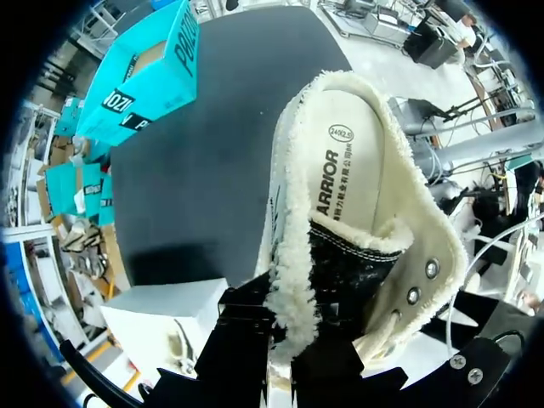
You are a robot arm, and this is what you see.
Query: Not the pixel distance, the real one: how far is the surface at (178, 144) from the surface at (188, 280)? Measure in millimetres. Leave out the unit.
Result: 285
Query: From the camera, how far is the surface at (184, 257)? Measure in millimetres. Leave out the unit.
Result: 322
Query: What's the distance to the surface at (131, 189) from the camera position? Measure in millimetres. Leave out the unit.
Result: 317
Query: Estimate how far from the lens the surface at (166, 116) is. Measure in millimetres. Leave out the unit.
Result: 316
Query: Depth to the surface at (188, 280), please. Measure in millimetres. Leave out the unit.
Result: 324
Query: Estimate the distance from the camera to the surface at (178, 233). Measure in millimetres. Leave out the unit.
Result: 321
